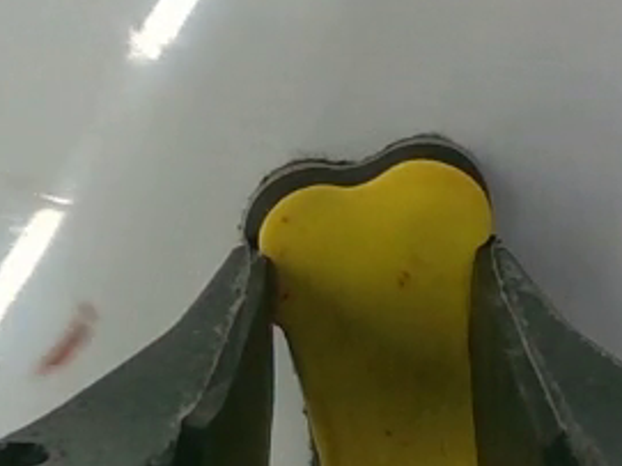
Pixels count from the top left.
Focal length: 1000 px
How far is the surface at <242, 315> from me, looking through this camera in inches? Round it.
5
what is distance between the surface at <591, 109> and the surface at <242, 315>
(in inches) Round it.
3
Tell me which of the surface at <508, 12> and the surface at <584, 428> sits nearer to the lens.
surface at <584, 428>
